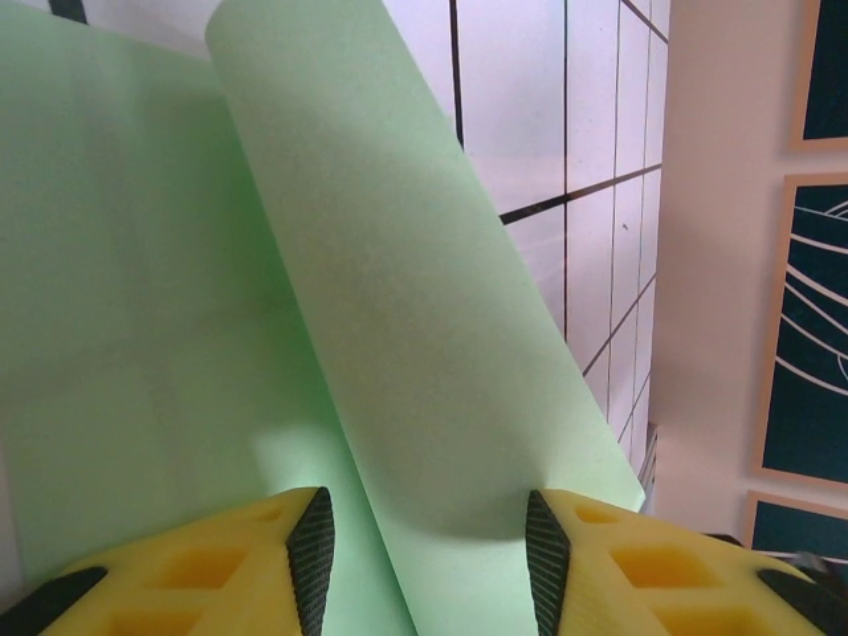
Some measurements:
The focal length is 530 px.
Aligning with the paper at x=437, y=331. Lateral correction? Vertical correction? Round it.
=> 0 centimeters right, 3 centimeters up
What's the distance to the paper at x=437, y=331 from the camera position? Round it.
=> approximately 9 centimeters
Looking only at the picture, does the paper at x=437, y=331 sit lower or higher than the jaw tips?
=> higher
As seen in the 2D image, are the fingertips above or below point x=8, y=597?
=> above
